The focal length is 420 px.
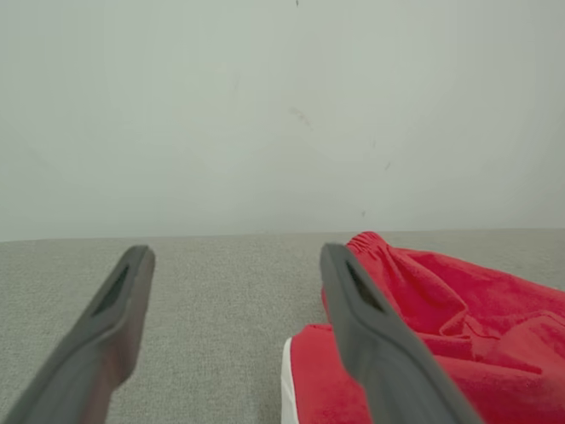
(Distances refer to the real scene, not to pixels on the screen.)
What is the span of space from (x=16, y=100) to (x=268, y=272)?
503 millimetres

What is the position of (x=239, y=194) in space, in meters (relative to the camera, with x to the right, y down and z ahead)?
(-0.073, -0.029, 0.735)

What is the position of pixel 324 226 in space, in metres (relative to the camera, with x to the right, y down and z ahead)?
(0.078, 0.028, 0.792)

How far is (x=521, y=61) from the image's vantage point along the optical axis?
72.6 cm

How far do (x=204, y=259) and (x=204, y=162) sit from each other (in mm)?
314

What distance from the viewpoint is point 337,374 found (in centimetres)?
20.1

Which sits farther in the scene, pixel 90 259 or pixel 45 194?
pixel 45 194

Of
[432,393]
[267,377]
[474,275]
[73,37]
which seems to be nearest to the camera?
[432,393]

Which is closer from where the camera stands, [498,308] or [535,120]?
[498,308]

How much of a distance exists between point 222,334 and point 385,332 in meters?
0.25

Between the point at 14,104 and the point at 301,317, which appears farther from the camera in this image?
the point at 14,104

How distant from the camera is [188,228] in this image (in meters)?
0.74

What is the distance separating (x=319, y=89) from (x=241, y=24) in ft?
0.52

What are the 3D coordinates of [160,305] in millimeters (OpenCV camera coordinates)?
(-100, 79, 337)

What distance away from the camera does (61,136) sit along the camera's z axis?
0.64 metres

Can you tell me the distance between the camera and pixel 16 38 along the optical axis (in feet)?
1.87

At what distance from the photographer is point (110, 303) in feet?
0.27

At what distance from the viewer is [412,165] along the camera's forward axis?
0.77 m

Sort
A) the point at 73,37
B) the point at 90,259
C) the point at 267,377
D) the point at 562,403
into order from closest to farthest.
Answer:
the point at 562,403, the point at 267,377, the point at 90,259, the point at 73,37

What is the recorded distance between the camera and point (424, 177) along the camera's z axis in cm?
78.7

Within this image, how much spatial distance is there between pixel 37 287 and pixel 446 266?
1.147ft

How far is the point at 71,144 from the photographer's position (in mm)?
646

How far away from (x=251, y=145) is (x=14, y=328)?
18.71 inches
